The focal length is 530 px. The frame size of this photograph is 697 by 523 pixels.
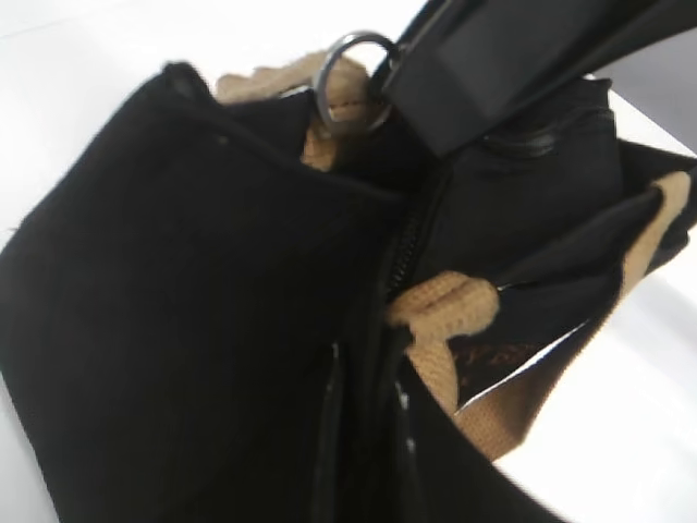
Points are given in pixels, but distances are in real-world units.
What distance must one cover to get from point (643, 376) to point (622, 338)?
0.025m

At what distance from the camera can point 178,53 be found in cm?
36.5

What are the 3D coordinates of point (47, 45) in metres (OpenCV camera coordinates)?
(-0.191, -0.126, 0.339)

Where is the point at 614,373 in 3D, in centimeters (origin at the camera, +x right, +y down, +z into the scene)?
(16.2, 7.8, 33.2)

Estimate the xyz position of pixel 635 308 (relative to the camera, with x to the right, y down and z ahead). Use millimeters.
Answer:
(191, 42, 363)

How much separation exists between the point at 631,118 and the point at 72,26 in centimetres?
44.2

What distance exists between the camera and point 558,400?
312mm

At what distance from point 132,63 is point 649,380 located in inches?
15.20

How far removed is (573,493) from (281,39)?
0.351m

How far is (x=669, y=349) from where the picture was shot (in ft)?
1.162

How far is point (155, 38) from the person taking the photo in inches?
14.42

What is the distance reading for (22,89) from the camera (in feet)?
1.042

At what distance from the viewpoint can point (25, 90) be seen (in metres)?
0.318

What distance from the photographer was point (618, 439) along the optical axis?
1.020 ft

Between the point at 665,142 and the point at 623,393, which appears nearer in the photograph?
the point at 623,393

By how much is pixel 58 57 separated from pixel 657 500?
0.439 meters

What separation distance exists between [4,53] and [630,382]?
43.1cm

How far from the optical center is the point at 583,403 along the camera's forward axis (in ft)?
1.033

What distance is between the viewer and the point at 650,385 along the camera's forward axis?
336 millimetres
